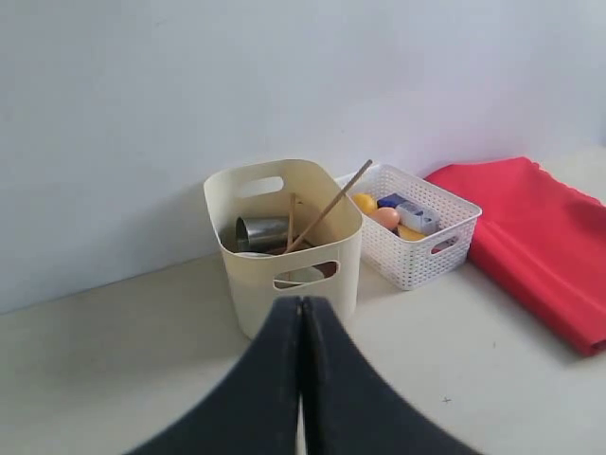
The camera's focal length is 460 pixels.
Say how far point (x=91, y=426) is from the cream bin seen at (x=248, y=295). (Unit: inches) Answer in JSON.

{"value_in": 8.3}

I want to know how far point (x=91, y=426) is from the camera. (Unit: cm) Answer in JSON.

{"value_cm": 50.0}

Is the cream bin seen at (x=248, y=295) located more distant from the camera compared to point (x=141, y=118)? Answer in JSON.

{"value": false}

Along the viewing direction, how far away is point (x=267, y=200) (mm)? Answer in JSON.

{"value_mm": 741}

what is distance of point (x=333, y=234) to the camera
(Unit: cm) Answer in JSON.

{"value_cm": 66.0}

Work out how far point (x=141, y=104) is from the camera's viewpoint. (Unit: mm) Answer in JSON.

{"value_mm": 611}

